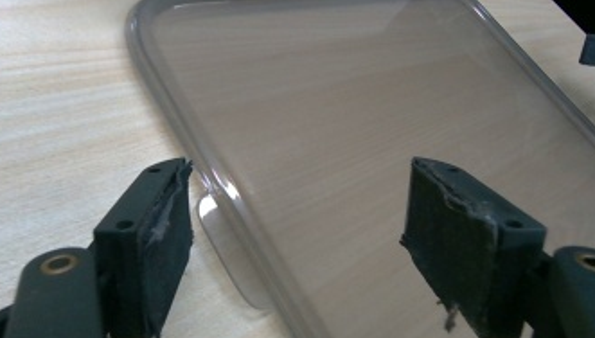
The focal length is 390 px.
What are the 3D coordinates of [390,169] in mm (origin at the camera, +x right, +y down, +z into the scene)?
(46, 0, 196)

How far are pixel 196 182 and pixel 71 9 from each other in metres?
0.090

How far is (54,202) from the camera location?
0.114 meters

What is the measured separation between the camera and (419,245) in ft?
0.323

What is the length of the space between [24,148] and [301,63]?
0.133 metres

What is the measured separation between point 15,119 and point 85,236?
4.6 cm

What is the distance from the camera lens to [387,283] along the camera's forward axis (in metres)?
0.160

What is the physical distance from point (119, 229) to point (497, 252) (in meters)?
0.066

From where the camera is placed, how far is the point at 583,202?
27.3 centimetres

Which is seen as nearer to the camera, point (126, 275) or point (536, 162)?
point (126, 275)

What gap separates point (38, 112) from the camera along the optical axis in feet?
0.408

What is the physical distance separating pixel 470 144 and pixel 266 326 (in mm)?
175

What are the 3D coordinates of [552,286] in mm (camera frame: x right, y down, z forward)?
(41, 19, 67)

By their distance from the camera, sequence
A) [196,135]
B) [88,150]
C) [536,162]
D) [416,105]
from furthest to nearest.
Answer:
[536,162] → [416,105] → [196,135] → [88,150]

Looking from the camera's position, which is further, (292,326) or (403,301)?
(403,301)

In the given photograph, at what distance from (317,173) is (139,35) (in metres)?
0.097

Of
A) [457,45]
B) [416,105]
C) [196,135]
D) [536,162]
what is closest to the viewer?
[196,135]

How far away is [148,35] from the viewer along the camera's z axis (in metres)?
0.164

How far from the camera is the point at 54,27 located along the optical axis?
0.143m

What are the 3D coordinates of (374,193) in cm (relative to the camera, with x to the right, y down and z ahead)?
(3.5, 1.1, 18.2)

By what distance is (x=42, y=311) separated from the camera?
0.052m

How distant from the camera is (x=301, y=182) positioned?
0.165 metres

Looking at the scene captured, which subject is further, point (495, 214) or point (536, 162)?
point (536, 162)
